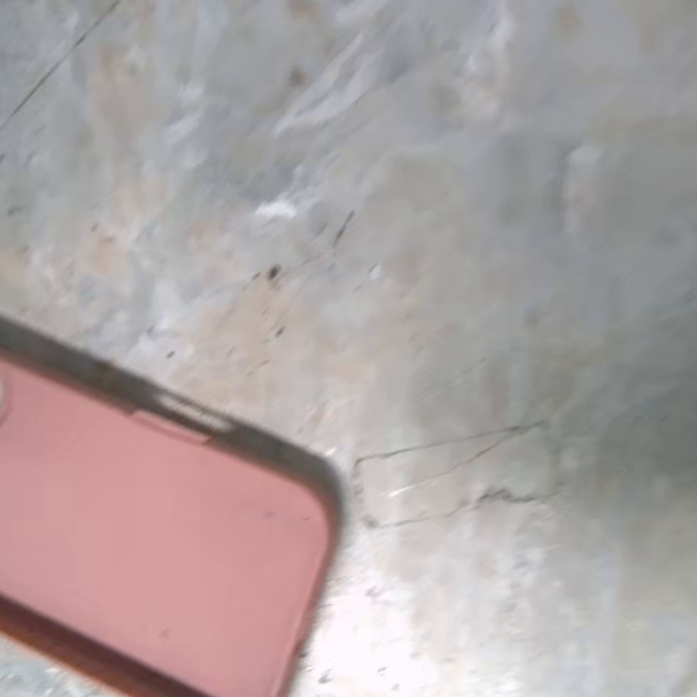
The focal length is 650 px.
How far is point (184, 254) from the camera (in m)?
0.183
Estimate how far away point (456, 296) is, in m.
0.171
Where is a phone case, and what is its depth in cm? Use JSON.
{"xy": [59, 509], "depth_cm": 19.3}
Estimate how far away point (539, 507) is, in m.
0.171
